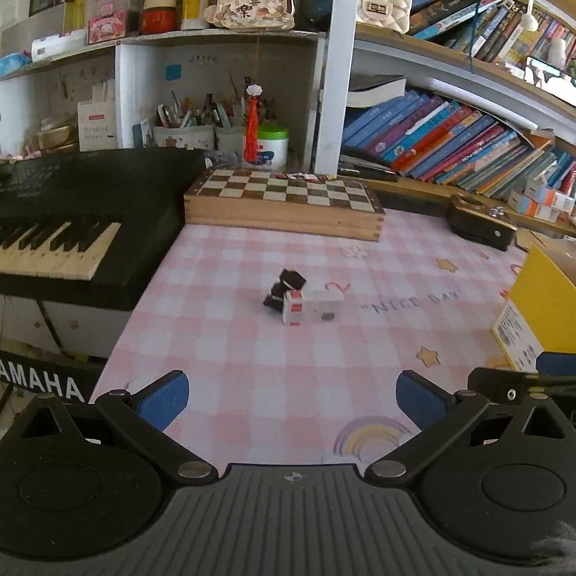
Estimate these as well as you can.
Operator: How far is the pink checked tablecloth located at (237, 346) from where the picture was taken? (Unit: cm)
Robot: Approx. 29.1 cm
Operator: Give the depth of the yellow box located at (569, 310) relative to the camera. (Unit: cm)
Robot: Approx. 21.5 cm
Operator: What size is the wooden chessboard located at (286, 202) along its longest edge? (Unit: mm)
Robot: Approx. 279 mm
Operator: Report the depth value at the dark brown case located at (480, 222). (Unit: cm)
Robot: Approx. 50.0 cm
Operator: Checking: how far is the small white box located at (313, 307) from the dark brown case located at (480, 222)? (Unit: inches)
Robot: Approx. 15.3 in
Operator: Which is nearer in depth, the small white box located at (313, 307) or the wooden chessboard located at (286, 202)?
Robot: The small white box
